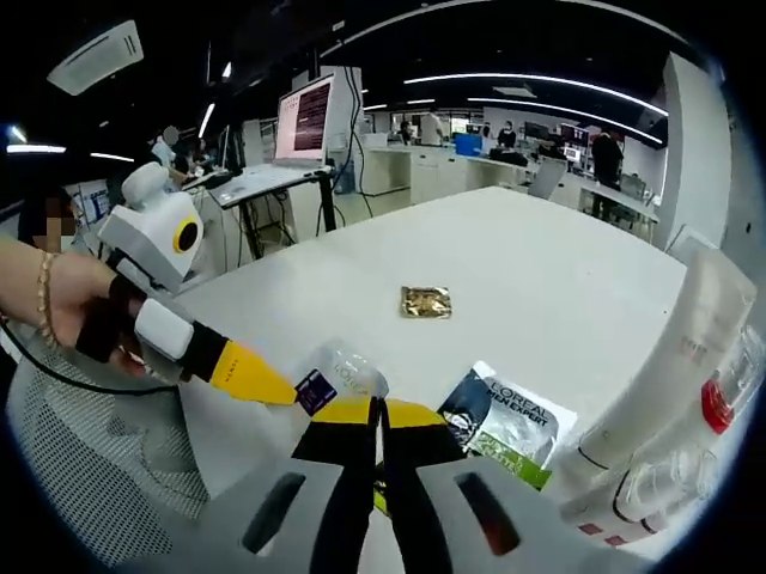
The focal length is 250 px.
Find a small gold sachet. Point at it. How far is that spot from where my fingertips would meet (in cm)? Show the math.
Where the fingertips would meet: at (401, 390), depth ~ 12.8 cm
Small gold sachet: at (425, 301), depth ~ 32.1 cm
Ahead = object depth - fingertip depth = 32.1 - 12.8 = 19.3 cm
Right of the fingertips ~ 4.7 cm
Down from the fingertips ~ -3.7 cm
Straight-line distance = sqrt(ahead**2 + right**2 + down**2) = sqrt(19.3**2 + 4.7**2 + (-3.7)**2) = 20.2 cm
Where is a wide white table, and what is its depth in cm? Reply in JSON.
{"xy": [539, 263], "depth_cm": 39.4}
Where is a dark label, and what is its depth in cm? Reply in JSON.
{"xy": [316, 392], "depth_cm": 13.5}
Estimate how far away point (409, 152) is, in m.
2.696
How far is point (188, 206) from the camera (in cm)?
13.8
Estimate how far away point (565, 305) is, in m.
0.292
